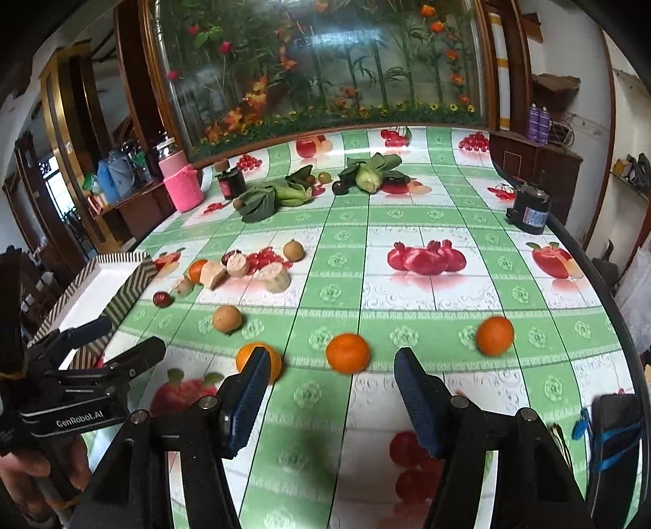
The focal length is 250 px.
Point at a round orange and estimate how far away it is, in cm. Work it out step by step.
Pixel: (346, 351)
Endpoints: (326, 355), (369, 351)
Size in pixels = √((369 − 326)² + (355 − 351)²) = 43 px
True size ≈ 3.1 cm
Depth = focal length × true size / size in pixels = 250 × 3.1 / 43 = 18.0 cm
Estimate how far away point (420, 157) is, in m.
0.482
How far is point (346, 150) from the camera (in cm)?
52.5
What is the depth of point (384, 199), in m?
0.376
